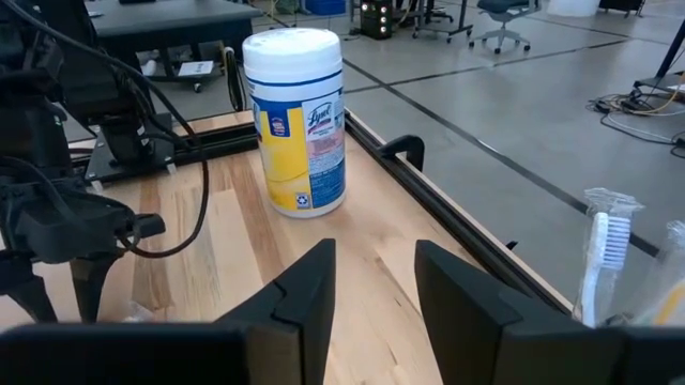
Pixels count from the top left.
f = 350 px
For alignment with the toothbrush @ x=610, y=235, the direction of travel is right.
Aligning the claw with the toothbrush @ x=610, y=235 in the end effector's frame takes 13 cm to the right and 3 cm down.
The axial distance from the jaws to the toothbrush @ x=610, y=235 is 7 cm.
